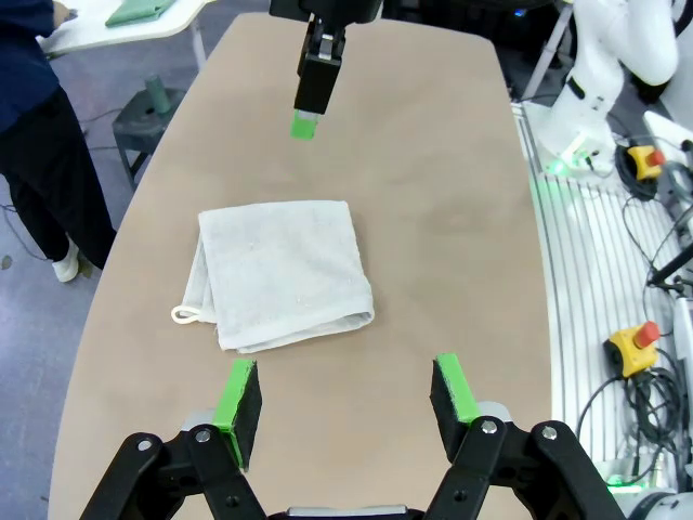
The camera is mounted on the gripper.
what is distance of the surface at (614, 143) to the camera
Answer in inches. 28.9 in
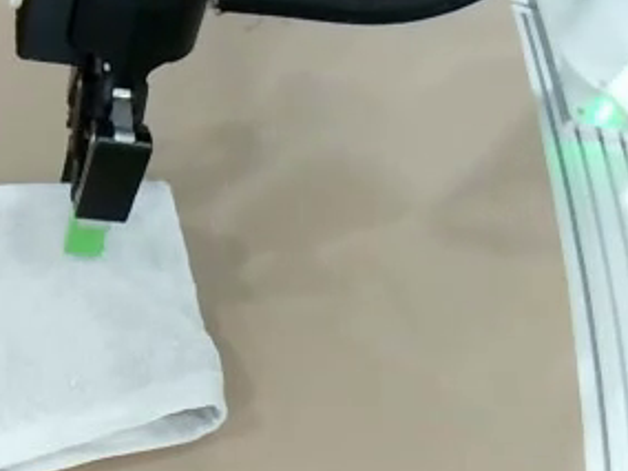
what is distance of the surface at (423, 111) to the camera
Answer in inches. 24.1 in
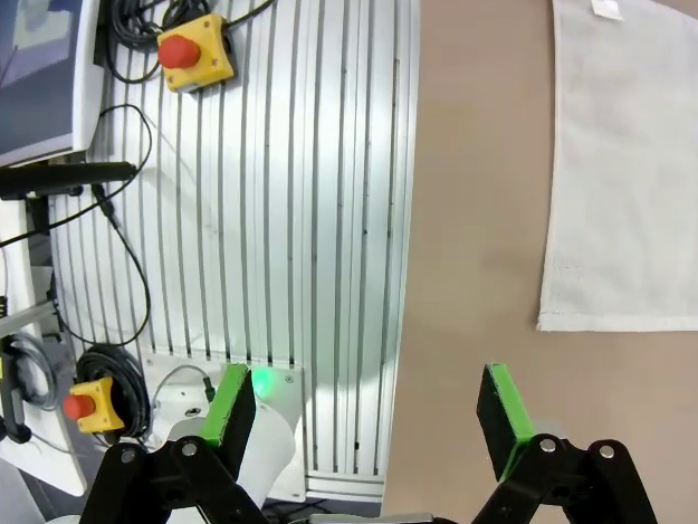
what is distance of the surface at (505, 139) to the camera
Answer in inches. 12.1 in
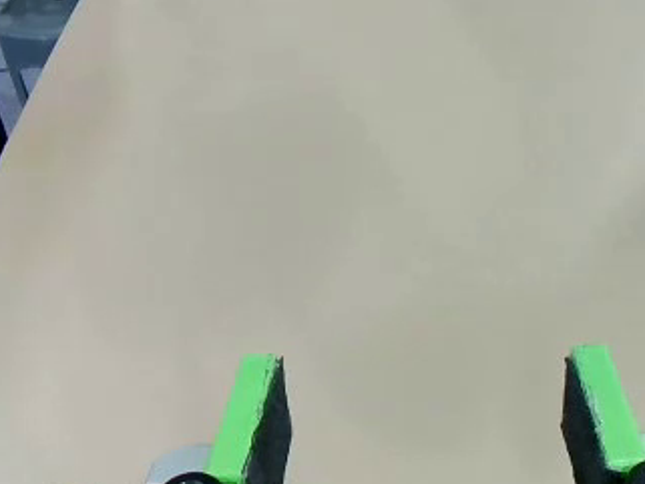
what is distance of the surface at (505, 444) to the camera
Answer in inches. 14.8 in
